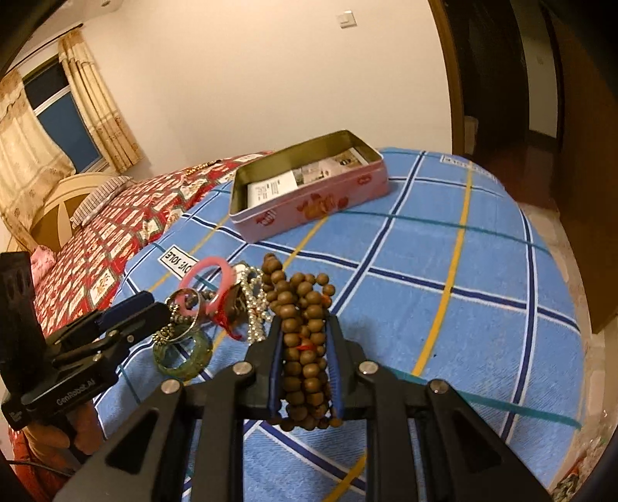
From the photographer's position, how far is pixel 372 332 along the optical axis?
0.17m

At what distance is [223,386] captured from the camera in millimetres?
63

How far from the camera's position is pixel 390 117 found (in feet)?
3.39

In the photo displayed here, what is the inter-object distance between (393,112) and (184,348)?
4.385 ft

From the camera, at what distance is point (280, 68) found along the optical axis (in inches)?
41.10

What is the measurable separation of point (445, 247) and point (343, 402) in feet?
0.60

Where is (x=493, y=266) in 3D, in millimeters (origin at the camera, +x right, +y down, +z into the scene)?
(164, 2, 155)

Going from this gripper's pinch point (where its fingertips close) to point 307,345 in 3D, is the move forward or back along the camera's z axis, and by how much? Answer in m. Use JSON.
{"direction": "back", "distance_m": 0.030}

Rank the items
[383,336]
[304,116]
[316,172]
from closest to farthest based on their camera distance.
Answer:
[383,336], [316,172], [304,116]

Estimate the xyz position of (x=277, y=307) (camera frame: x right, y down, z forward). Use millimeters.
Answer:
(-12, 21, 114)

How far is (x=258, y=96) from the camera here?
1.25 m

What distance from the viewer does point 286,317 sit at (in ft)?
0.34

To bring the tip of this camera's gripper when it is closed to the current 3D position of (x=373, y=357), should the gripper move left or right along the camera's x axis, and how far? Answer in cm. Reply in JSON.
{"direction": "right", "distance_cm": 4.9}

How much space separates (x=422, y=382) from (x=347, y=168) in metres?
0.31

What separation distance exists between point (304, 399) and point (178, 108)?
2335 mm

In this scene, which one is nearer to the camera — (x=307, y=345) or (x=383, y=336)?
(x=307, y=345)

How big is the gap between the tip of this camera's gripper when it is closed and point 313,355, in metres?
0.03

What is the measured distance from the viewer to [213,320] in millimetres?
209

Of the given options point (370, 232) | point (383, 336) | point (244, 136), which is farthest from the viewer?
point (244, 136)

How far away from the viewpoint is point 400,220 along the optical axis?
23.4 cm

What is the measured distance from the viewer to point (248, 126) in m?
1.48

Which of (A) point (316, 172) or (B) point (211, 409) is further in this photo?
(A) point (316, 172)

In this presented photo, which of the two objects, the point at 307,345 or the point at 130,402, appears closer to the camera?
the point at 307,345

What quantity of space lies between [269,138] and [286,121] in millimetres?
210

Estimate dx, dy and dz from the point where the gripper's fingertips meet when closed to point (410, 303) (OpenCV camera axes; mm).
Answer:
(83, -5, 40)

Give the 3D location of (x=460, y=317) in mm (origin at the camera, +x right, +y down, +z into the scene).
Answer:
(117, 40, 143)

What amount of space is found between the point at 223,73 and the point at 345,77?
86.4 cm
